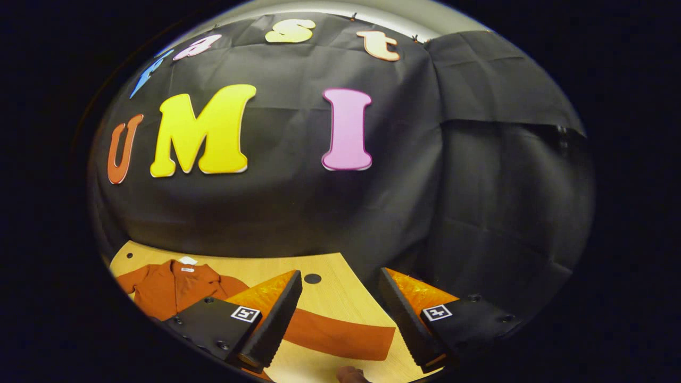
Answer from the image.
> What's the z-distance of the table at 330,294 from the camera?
It's roughly 41 cm from the lens.
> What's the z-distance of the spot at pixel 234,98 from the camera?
It's roughly 36 cm from the lens.
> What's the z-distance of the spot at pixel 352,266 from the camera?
It's roughly 66 cm from the lens.
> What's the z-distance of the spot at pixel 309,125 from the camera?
It's roughly 47 cm from the lens.
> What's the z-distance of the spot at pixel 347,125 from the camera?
It's roughly 50 cm from the lens.
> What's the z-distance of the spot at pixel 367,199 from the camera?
It's roughly 59 cm from the lens.
